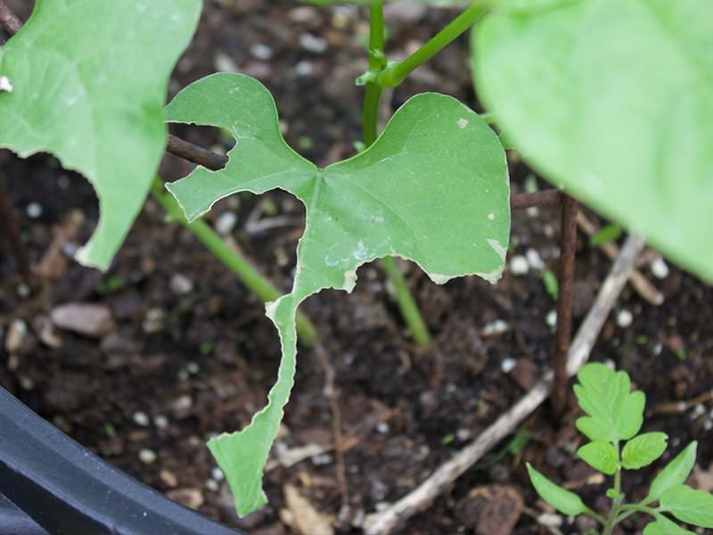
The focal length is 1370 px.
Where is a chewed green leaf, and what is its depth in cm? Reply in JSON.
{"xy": [352, 217], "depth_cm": 32.4}
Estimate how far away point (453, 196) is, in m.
0.320
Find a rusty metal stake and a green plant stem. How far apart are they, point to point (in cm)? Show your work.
Rusty metal stake: at (564, 304), depth ~ 36.6 cm
Green plant stem: at (230, 259), depth ~ 40.8 cm
Difference across the image ~ 9.4 cm
Depth difference = 40.8 - 36.6 = 4.2 cm
Total distance = sqrt(difference across the image**2 + depth difference**2) = sqrt(9.4**2 + 4.2**2) = 10.3 cm
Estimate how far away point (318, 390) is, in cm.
44.1
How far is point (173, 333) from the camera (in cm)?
45.8
